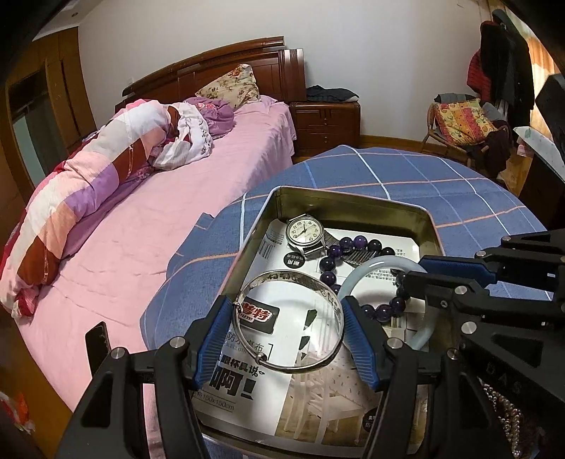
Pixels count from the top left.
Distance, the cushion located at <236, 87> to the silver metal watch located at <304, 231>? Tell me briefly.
approx 159.1 cm
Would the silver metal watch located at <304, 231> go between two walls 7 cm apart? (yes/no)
Yes.
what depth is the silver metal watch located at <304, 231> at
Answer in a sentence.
That's 19.6 cm.
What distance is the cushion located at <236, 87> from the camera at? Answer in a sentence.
The depth is 125.4 cm.
